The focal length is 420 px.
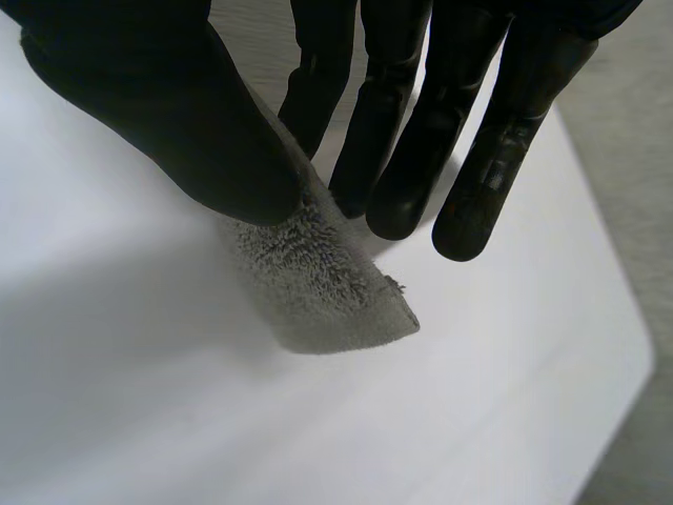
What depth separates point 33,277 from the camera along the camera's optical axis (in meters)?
0.186

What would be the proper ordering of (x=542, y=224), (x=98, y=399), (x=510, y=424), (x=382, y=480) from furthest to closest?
(x=542, y=224), (x=510, y=424), (x=382, y=480), (x=98, y=399)

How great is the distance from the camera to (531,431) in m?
0.391

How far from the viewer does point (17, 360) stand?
0.581 ft

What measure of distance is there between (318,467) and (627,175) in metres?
0.599

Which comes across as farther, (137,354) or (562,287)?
(562,287)

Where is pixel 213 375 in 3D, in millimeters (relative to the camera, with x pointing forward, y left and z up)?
(220, 63, -67)

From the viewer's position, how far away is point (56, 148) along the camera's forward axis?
0.647 feet

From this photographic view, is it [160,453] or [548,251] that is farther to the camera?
[548,251]

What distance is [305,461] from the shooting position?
24.4 cm

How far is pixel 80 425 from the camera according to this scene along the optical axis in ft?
0.608

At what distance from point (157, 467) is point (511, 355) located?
1.094 ft

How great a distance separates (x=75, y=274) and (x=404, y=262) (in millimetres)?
235

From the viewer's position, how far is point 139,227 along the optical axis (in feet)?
0.690

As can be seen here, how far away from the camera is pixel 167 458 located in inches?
7.98

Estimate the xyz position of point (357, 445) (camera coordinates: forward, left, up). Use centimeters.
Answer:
(27.0, -1.6, -12.9)

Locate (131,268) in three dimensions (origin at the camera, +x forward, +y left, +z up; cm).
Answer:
(20.7, 10.0, -1.0)

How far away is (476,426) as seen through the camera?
34.8 centimetres

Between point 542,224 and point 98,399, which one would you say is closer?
point 98,399

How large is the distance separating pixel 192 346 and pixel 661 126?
0.645 metres

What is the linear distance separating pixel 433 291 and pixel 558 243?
259mm

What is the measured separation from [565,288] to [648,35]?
352 mm

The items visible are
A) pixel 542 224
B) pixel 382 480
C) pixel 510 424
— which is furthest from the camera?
pixel 542 224
